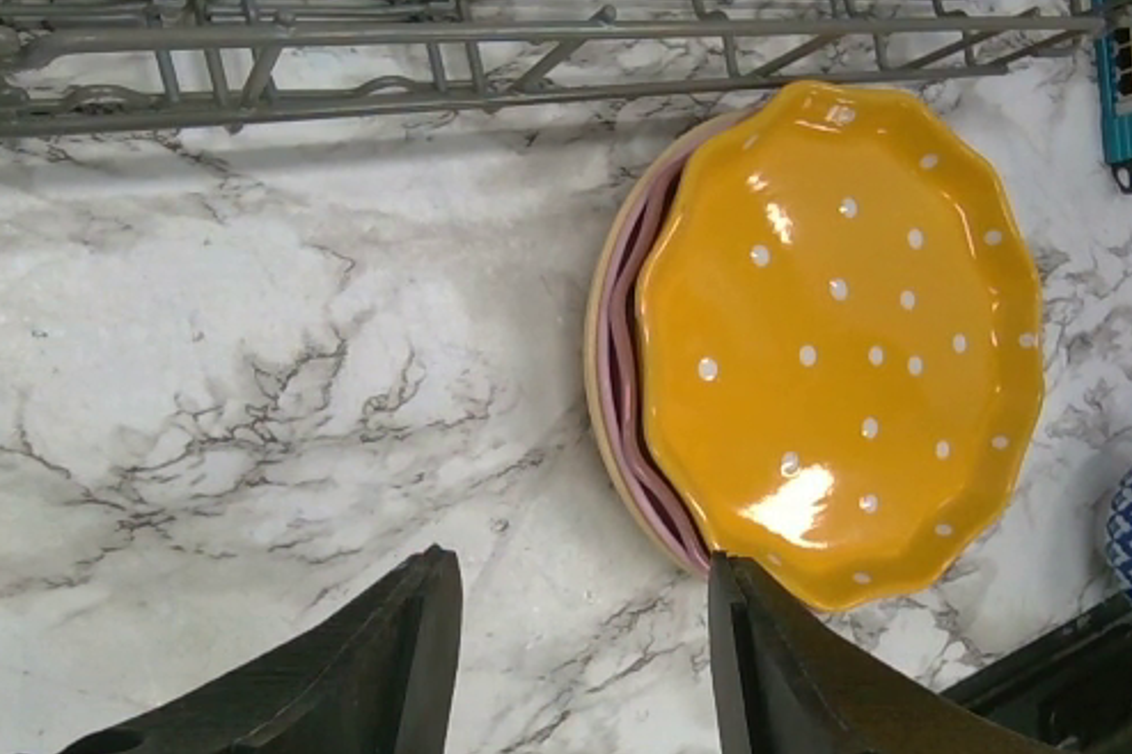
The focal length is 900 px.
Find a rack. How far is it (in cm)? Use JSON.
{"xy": [383, 5], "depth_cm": 29.8}
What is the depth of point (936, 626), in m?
0.46
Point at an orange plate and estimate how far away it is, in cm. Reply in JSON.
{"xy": [837, 289], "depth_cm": 34.7}
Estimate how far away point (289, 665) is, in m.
0.09
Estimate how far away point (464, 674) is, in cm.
32.6
